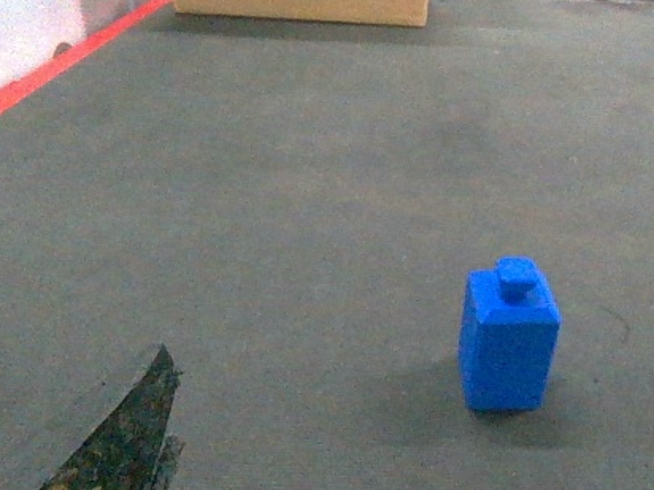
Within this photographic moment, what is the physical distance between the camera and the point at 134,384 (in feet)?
0.297

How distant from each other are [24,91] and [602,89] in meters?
0.767

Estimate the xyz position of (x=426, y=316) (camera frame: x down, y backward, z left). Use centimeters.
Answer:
(5.0, -44.3, -6.9)

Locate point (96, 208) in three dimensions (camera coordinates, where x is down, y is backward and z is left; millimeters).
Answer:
(-32, -587, 199)

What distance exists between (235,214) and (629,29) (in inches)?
37.65

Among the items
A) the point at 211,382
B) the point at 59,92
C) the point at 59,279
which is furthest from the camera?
the point at 59,92

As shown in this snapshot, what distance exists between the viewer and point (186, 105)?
0.803m

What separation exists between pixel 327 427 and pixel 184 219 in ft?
0.868

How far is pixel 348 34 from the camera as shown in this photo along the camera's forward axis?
3.570 feet

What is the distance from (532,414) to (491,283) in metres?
0.083

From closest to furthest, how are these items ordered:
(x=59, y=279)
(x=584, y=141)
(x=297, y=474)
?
(x=297, y=474), (x=59, y=279), (x=584, y=141)

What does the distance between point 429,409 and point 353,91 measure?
1.825 feet

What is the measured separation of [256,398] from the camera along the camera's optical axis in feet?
1.270

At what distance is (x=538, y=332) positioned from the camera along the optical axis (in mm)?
336

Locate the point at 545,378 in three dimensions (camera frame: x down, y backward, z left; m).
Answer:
(0.076, -0.356, -0.124)

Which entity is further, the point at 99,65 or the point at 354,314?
the point at 99,65

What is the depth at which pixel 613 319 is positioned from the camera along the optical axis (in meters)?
0.436

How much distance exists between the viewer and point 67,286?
1.598ft

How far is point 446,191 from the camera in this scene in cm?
60.2

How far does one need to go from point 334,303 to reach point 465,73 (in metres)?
0.572

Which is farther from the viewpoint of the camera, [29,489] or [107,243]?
[107,243]

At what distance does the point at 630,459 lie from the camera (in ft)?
1.110
